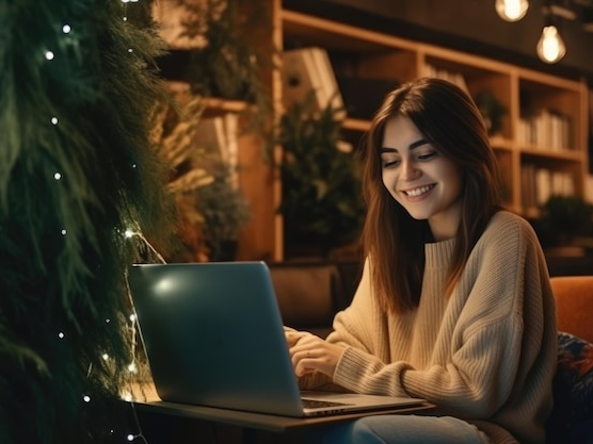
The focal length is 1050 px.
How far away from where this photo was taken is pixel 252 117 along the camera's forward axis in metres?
3.63

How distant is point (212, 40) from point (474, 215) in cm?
166

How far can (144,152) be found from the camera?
1.68 meters

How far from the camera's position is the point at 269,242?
12.8 ft

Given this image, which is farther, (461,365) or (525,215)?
(525,215)

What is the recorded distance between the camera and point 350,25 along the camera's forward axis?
4495 mm

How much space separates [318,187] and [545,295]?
187 cm

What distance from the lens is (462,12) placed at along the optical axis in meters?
4.76

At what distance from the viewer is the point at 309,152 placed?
3859mm

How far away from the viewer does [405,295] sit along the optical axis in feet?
7.17

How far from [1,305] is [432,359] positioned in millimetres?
887

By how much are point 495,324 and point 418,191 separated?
352 mm

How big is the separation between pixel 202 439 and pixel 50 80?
1002 millimetres

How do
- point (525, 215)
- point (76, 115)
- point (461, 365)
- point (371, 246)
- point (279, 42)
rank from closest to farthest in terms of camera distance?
point (76, 115), point (461, 365), point (371, 246), point (279, 42), point (525, 215)

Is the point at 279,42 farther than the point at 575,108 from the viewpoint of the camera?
No

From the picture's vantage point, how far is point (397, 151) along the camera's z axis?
6.96ft

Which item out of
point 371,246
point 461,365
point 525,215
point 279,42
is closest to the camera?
point 461,365

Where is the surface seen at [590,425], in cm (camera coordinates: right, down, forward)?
(58, 40, 205)

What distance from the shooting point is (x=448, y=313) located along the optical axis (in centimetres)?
200

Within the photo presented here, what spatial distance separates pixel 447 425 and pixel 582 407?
1.61 feet

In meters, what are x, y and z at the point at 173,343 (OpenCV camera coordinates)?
(-0.22, 0.22, 1.86)

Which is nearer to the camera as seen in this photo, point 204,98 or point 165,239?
point 165,239

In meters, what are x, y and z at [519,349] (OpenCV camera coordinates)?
(0.40, 0.23, 1.87)
